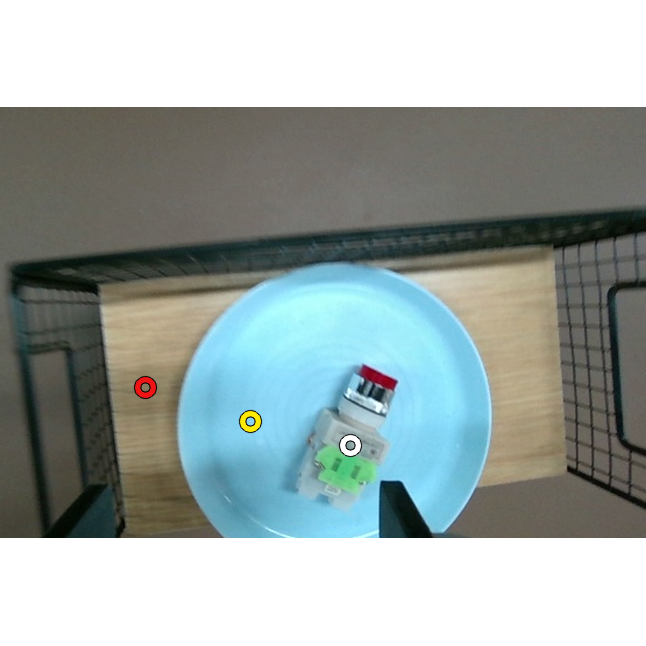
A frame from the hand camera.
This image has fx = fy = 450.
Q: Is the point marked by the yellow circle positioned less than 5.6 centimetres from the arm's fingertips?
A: No
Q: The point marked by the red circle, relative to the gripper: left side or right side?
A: left
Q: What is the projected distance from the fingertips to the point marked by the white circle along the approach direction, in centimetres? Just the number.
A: 8.2
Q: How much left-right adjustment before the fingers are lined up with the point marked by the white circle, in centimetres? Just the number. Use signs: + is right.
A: 5.0
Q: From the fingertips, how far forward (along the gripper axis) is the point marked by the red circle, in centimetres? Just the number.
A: 10.4
